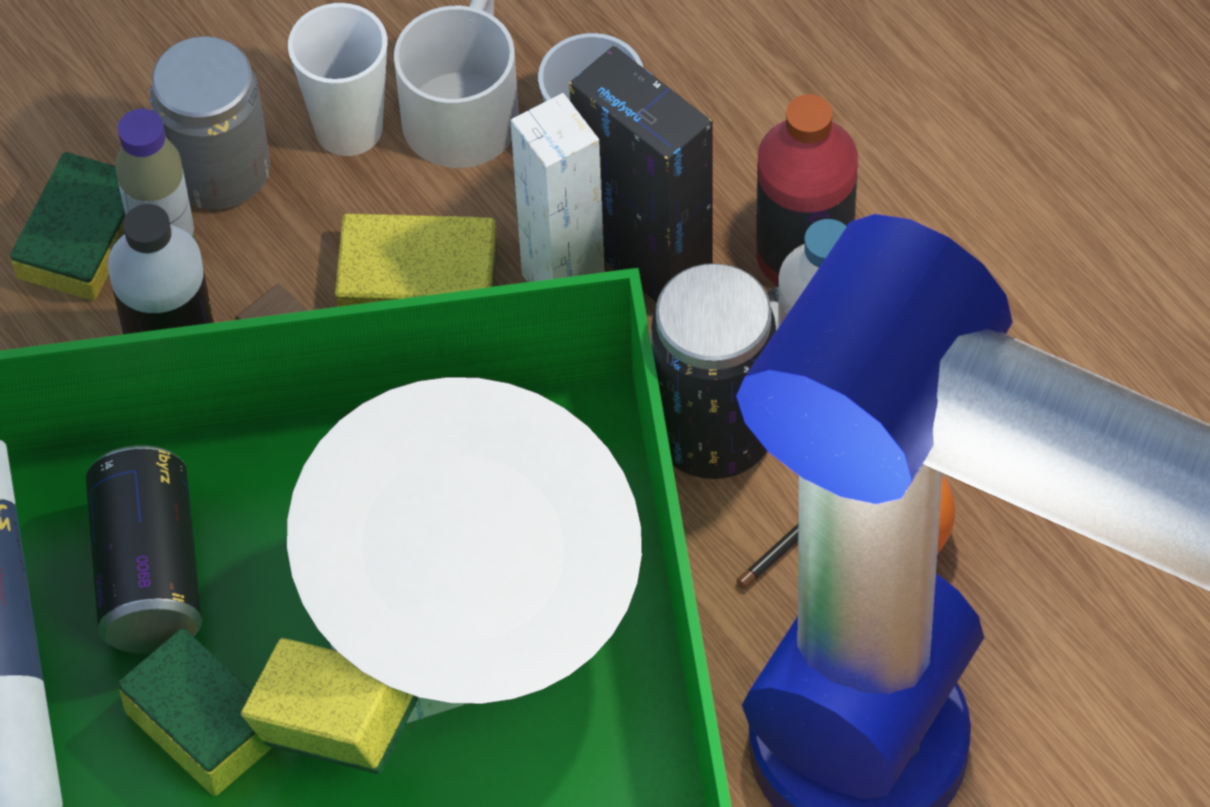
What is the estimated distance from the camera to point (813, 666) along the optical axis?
95.60 inches

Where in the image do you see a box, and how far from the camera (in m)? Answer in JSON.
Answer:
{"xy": [557, 192], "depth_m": 2.624}

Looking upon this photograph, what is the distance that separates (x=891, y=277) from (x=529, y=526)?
476 millimetres

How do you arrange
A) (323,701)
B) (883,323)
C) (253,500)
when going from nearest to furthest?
1. (883,323)
2. (323,701)
3. (253,500)

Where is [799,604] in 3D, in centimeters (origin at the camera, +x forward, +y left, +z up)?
(240.0, -11.5, -11.9)

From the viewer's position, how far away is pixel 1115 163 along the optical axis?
2.806m

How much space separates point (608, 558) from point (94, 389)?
36.6 cm

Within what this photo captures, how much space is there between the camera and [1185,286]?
275.2cm

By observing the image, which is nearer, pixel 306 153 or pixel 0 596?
pixel 0 596

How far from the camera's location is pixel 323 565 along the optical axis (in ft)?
8.273

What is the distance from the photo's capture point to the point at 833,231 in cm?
259.5

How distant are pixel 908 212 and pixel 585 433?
343mm

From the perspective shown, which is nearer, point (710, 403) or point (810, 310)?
point (810, 310)

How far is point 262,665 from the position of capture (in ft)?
8.570

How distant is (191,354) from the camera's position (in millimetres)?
2627

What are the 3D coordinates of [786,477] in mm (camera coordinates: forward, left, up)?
(2680, -120, -49)

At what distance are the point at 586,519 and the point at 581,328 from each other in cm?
16.3

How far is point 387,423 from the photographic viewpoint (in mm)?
2567
